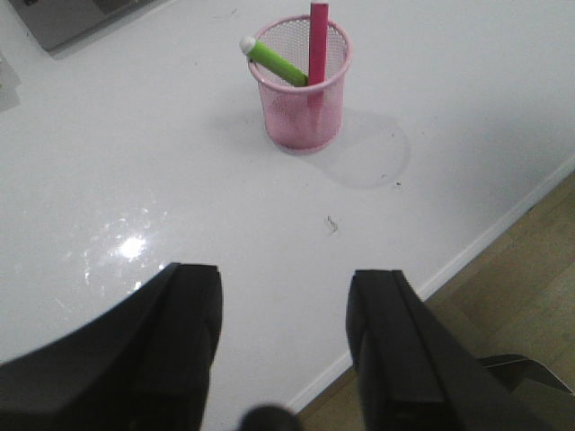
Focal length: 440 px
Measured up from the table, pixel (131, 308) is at 291 millimetres.
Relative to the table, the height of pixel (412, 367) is 293 millimetres.
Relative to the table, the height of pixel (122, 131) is 0 millimetres.
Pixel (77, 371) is 308 millimetres above the table.
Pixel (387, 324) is 284 millimetres above the table.
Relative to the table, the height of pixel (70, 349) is 303 millimetres.
